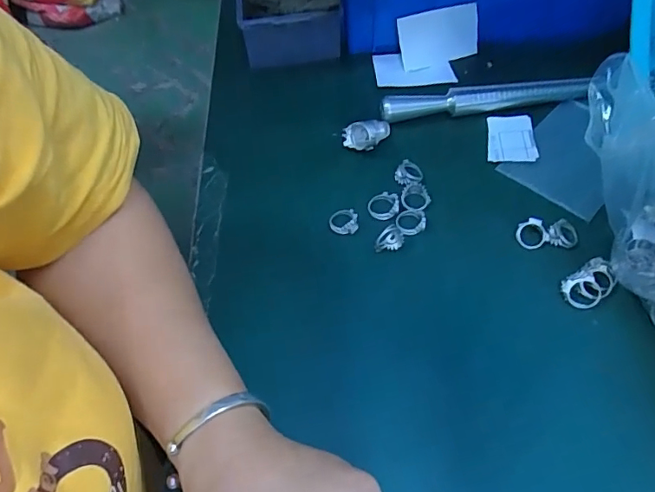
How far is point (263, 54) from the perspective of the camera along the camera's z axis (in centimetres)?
46.0

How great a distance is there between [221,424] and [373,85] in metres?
0.340

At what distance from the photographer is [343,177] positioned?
397 mm

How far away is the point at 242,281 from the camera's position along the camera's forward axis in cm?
35.1

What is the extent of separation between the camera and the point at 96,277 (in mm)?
252

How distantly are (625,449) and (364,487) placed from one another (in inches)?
7.53

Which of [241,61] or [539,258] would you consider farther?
[241,61]

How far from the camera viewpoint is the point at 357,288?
0.345 metres

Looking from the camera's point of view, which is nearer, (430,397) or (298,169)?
(430,397)

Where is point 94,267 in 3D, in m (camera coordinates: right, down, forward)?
(-0.122, 0.011, 0.255)

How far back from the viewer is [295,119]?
44.1cm

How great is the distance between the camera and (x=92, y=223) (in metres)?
0.245

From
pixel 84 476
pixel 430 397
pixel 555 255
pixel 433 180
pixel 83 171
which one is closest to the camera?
pixel 84 476

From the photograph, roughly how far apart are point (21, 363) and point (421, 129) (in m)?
0.346

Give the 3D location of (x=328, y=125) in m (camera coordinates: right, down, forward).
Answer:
(0.001, -0.106, 0.426)

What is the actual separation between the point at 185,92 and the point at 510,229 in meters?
1.529

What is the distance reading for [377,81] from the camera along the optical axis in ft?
1.474

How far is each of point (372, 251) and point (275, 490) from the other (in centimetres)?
20.0

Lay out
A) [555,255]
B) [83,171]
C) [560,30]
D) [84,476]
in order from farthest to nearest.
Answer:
[560,30], [555,255], [83,171], [84,476]

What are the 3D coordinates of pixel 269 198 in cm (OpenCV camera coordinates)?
(-4.7, -3.8, 39.5)

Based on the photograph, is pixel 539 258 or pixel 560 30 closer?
pixel 539 258

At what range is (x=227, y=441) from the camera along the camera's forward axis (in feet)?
0.659

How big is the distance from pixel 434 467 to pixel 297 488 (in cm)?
13.3
